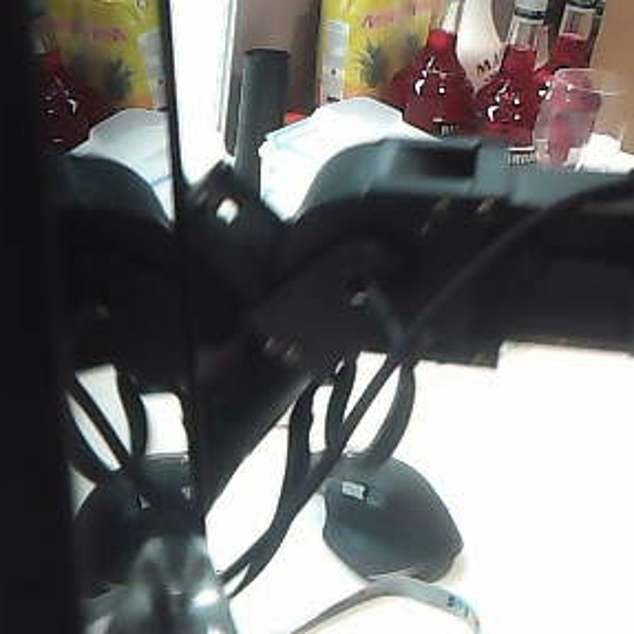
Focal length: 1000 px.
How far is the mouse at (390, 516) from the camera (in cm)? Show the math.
Real size ≈ 8.4 cm
Opposite edges: (324, 514), (452, 519)
Size in pixels = √((452 - 324)² + (519 - 514)²) = 128 px
Distance from the camera = focal length · real size / size in pixels = 1000 · 8.4 / 128 = 65.6 cm
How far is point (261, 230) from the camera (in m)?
0.316
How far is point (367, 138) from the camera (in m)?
0.925
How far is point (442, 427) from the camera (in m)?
0.764
